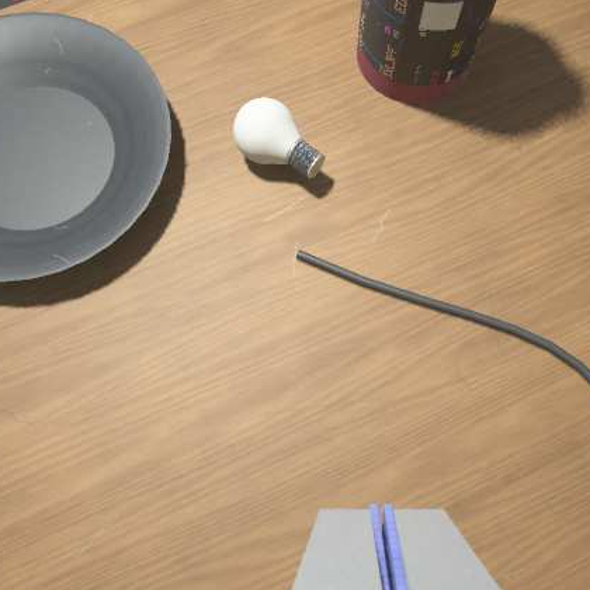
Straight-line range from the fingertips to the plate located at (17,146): 29.4 centimetres.
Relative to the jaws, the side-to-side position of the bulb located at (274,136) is 2.9 centimetres to the left.
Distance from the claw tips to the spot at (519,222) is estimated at 24.4 centimetres.
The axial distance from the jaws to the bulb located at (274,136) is 22.3 centimetres.
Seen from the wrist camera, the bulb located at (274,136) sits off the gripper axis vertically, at 3.9 centimetres up.
